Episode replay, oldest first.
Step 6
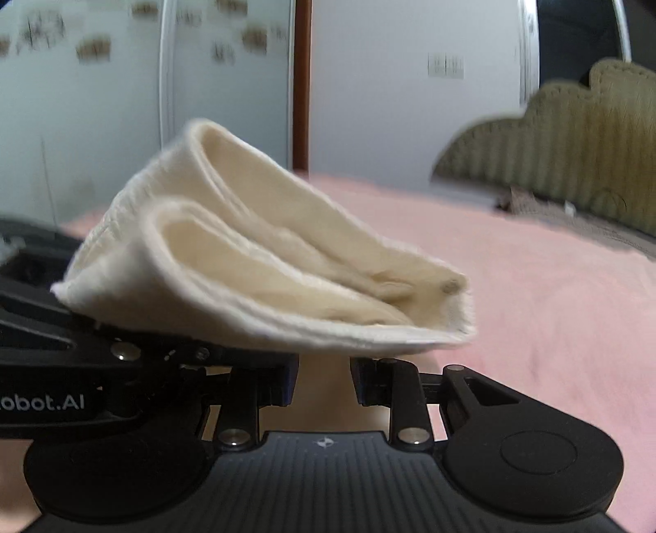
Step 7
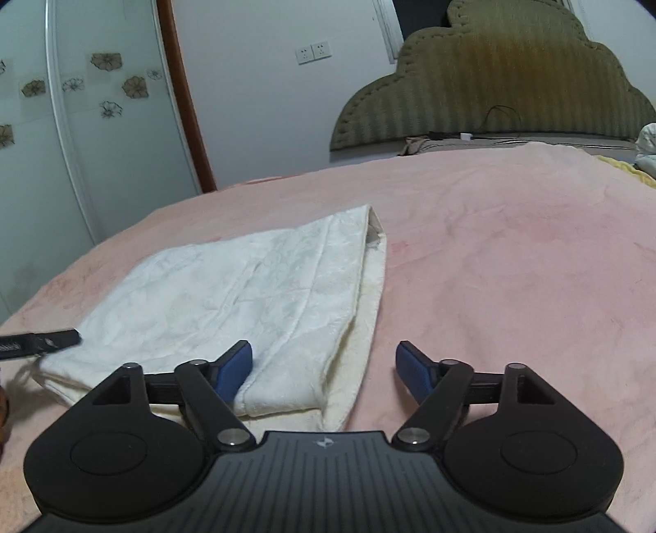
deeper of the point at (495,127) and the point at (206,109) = The point at (206,109)
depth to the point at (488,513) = 3 cm
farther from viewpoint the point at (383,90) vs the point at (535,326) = The point at (383,90)
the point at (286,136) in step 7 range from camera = 145 cm
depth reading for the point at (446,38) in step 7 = 100 cm
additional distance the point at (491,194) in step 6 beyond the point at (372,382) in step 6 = 111 cm
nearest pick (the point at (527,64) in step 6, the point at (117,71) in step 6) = The point at (117,71) in step 6
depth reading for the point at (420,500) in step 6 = 4 cm
